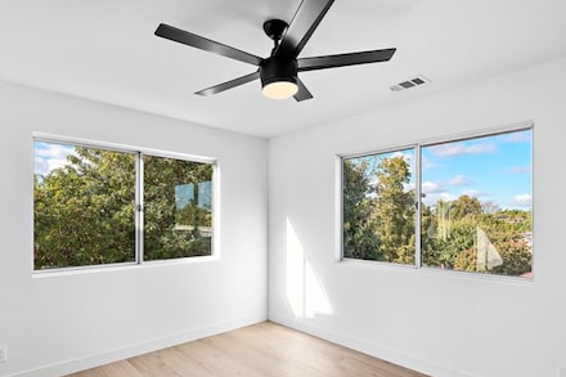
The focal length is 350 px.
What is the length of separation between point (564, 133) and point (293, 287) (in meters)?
3.00

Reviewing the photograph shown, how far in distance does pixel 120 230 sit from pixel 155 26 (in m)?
2.12

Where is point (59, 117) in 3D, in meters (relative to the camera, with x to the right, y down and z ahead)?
(-1.93, -0.60, 3.12)

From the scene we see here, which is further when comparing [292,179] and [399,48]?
[292,179]

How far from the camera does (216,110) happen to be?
355cm

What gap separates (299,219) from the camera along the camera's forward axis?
4.23 m

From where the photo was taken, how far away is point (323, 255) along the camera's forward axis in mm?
3909

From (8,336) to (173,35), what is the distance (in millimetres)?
2719

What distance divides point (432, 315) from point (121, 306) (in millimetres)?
2904

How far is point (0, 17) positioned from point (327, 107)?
2460 millimetres

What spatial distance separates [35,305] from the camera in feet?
9.35

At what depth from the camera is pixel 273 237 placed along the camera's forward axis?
457 cm

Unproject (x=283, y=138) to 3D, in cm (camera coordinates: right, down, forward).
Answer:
(1, -62, 456)

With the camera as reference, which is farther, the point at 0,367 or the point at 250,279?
the point at 250,279

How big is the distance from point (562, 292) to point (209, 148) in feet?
11.6

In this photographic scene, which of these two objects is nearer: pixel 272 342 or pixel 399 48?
pixel 399 48

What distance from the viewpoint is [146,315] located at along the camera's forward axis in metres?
3.49

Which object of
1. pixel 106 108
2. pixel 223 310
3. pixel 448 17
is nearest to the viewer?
pixel 448 17

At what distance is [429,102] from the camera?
10.3ft

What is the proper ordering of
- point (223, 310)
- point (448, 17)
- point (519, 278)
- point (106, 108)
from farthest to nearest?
point (223, 310)
point (106, 108)
point (519, 278)
point (448, 17)

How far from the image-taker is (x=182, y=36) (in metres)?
1.67

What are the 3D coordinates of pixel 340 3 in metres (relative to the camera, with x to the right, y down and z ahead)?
(0.29, -0.94, 1.88)

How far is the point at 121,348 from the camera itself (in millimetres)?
3272
